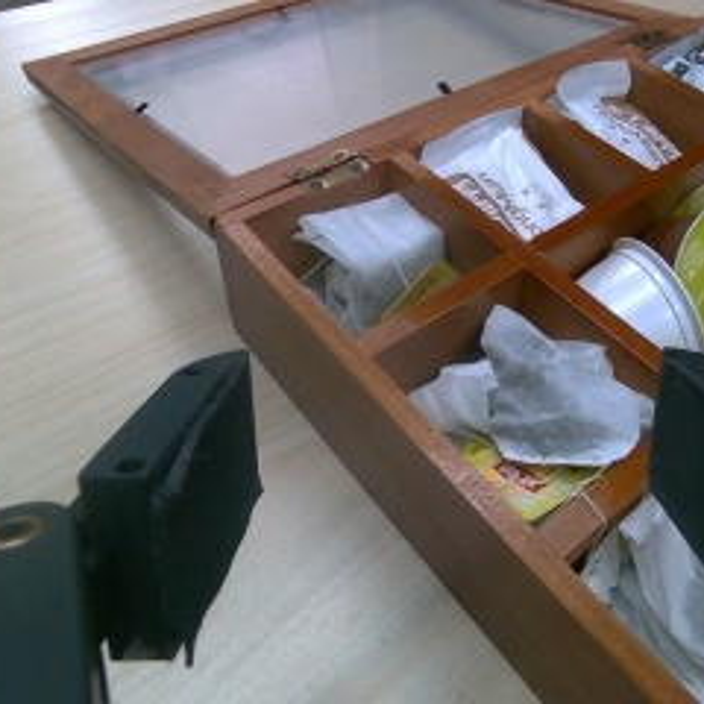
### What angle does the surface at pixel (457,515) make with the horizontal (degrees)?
90 deg

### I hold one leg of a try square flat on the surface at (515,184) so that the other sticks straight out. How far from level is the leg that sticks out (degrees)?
78 deg

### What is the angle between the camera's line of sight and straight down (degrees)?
39 deg

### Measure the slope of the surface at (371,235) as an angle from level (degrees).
15 deg

